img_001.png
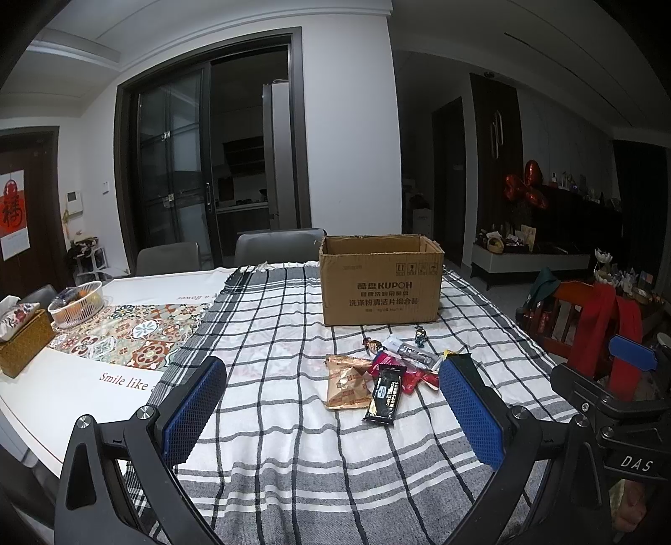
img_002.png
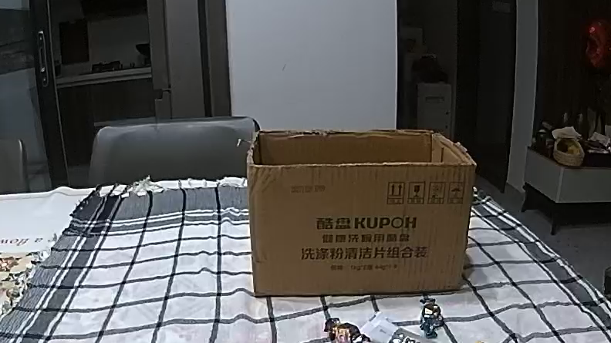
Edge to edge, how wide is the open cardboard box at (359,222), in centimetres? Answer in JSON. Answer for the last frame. {"answer_cm": 22.9}
